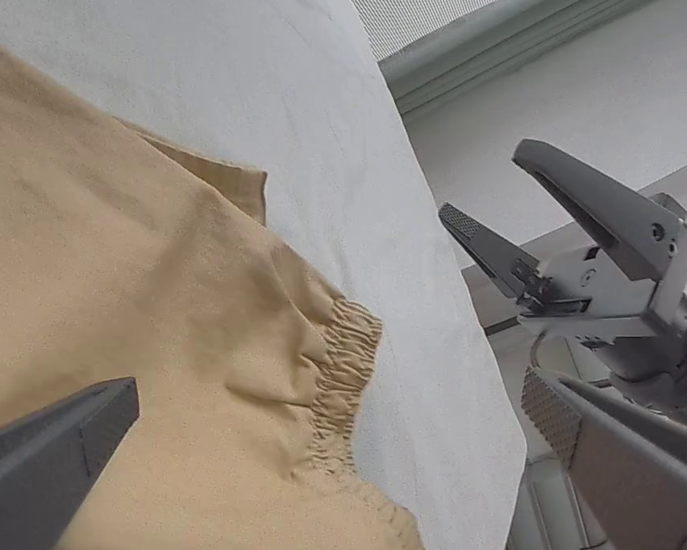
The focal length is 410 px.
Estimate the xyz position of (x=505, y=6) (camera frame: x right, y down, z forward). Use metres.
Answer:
(0.666, -1.022, 1.340)

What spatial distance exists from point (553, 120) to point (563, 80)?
205mm

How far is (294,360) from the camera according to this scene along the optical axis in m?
0.201

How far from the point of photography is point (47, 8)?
0.147m

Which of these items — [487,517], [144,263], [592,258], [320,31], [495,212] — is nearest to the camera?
[144,263]

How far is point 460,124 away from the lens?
1771 mm

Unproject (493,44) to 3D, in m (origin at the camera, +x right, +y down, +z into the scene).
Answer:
(0.642, -0.923, 1.472)

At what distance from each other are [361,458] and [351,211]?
24.5cm

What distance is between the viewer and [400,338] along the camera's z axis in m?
0.421

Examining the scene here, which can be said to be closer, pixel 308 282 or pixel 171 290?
pixel 171 290

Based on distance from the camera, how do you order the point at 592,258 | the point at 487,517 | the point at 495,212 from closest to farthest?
the point at 592,258, the point at 487,517, the point at 495,212

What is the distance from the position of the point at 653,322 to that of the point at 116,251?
0.660 ft

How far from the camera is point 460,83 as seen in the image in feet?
5.405

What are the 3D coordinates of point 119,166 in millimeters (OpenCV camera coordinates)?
(-84, -38, 137)

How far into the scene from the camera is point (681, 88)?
138.6cm

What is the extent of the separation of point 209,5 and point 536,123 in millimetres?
1718

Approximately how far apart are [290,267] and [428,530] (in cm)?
27.3

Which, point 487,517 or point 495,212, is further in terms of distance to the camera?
point 495,212

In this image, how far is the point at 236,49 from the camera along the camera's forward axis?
32.0 centimetres

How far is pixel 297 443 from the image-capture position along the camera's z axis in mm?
189

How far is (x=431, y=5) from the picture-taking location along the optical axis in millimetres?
1345

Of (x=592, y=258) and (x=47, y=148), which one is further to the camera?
(x=592, y=258)

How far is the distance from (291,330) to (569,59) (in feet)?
6.528
